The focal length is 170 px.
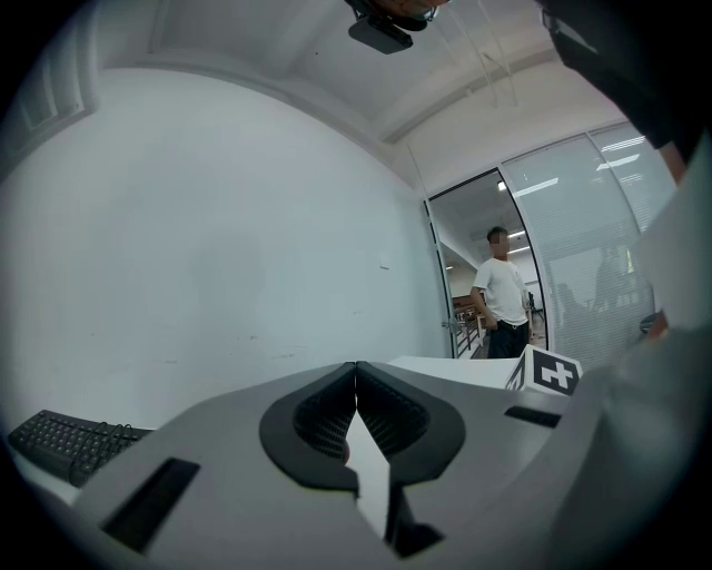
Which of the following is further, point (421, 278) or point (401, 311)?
point (421, 278)

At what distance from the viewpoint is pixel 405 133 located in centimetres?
219.1

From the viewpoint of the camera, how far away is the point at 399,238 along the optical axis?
1.337 metres

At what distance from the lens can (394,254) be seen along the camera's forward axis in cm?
122.5

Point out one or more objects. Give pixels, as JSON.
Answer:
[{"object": "glass partition", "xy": [591, 255]}, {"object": "person", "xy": [504, 295]}]

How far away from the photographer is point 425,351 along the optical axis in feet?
4.288

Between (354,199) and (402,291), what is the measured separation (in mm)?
718

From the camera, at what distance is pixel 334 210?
2.928 feet

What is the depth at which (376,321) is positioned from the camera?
3.147ft

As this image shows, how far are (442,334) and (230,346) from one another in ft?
5.840

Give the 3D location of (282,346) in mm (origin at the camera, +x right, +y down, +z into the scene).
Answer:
(-281, 242, 580)

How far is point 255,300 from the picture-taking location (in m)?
0.549

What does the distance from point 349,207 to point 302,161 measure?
15.13 inches

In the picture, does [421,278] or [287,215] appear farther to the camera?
[421,278]

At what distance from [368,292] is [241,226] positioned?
70.5 cm

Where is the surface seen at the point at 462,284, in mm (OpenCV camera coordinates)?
(3017, 50, 4347)

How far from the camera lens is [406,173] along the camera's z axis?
234.8cm

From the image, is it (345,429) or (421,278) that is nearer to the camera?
(345,429)
